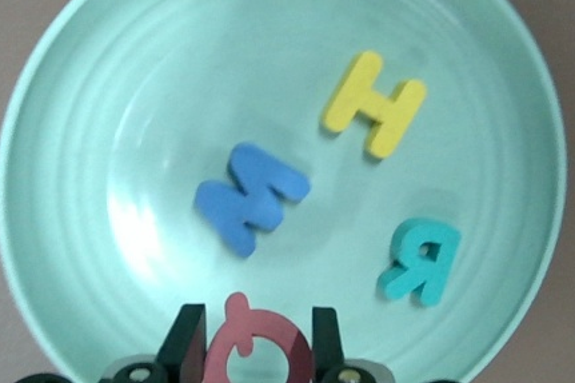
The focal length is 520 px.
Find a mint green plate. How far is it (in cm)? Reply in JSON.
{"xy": [215, 39], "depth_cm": 18.3}
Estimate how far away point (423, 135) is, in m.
0.20
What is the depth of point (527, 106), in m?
0.19
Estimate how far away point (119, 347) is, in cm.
19.2
